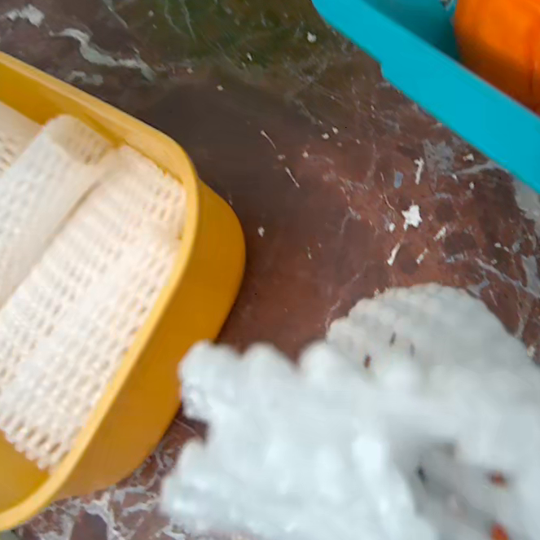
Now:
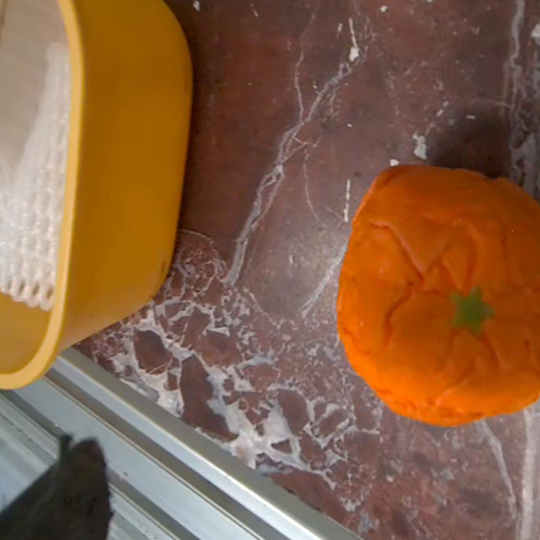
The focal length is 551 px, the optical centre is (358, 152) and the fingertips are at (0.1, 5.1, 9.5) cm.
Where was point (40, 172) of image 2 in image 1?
[88, 325]
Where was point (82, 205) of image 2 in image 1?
[130, 377]
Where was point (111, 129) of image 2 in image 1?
[180, 315]
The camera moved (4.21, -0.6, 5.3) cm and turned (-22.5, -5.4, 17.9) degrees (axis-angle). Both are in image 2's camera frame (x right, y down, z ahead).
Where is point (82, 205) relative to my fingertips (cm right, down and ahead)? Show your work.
Match in image 1: (130, 377)
Lens distortion: small
Without the rotation = (130, 377) rotated by (22.5, 5.4, -17.9) degrees = (245, 193)
Shift in x = 245 - 82 = 163 px
Pixels from centre = 245 - 358 = -113 px
Depth = (focal length × move right - pixels from centre × move ahead) / shift = (551 × 4.21 - (-113) × 5.3) / 163 = (2319.71 - (-598.9)) / 163 = 2918.61 / 163 = 17.9 cm
Right of the camera = (x - centre x) × depth / focal length = (82 - 358) × 17.9 / 551 = -9.0 cm
Down from the camera = (y - centre y) × depth / focal length = (205 - 152) × 17.9 / 551 = 1.7 cm
Offset = (right, down, depth) - fingertips = (-9.0, 1.7, 17.9) - (0.1, 5.1, 9.5) = (-9.1, -3.4, 8.4) cm
Would the fingertips close on that exact spot? no
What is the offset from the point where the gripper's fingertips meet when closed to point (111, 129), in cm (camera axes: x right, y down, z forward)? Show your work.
Match in image 1: (180, 315)
Lens distortion: small
Without the rotation = (180, 315) rotated by (22.5, 5.4, -17.9) degrees = (265, 131)
Shift in x = 265 - 111 = 154 px
Pixels from centre = 265 - 358 = -93 px
Depth = (focal length × move right - pixels from centre × move ahead) / shift = (551 × 4.21 - (-93) × 5.3) / 154 = (2319.71 - (-492.9)) / 154 = 2812.61 / 154 = 18.3 cm
Right of the camera = (x - centre x) × depth / focal length = (111 - 358) × 18.3 / 551 = -8.2 cm
Down from the camera = (y - centre y) × depth / focal length = (129 - 152) × 18.3 / 551 = -0.8 cm
Offset = (right, down, depth) - fingertips = (-8.2, -0.8, 18.3) - (0.1, 5.1, 9.5) = (-8.3, -5.9, 8.8) cm
Would the fingertips close on that exact spot? no
